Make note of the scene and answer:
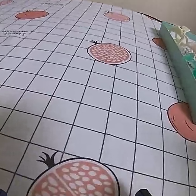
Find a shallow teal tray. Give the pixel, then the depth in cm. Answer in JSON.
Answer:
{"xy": [191, 91], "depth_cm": 22.2}

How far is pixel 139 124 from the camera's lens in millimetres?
179

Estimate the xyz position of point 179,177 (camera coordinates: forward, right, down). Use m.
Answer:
(0.144, 0.075, 0.066)

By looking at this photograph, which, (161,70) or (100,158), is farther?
(161,70)

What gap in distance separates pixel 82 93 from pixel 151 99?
8.2cm

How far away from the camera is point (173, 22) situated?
22.76 inches

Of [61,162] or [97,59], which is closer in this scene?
[61,162]

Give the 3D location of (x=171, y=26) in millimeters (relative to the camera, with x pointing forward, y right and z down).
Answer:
(398, 177, -177)

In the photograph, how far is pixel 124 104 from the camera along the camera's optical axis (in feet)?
0.639

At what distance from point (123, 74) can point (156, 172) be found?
132 millimetres

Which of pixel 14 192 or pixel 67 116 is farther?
pixel 67 116

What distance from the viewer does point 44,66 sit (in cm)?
21.9

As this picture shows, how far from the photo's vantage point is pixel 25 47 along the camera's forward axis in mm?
249

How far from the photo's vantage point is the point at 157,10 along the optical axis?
1.854 ft

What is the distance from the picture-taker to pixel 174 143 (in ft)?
0.564

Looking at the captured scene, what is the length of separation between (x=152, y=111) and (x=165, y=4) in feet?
1.690

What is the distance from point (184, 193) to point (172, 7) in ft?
1.963

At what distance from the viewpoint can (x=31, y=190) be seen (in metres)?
0.110
